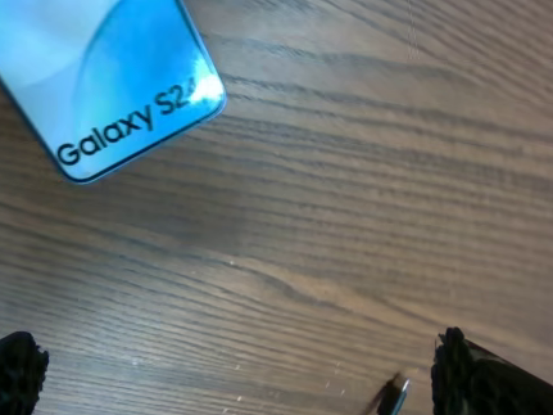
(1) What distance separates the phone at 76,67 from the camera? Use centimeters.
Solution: Around 15.1 cm.
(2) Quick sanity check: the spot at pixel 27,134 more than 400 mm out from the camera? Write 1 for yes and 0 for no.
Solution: 0
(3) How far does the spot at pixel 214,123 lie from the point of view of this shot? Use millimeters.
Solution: That's 182 mm.
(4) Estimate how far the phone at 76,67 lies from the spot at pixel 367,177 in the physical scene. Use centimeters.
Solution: Close to 14.0 cm.
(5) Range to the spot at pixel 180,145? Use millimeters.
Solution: Looks like 181 mm.
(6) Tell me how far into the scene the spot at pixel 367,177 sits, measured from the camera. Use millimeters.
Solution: About 212 mm.
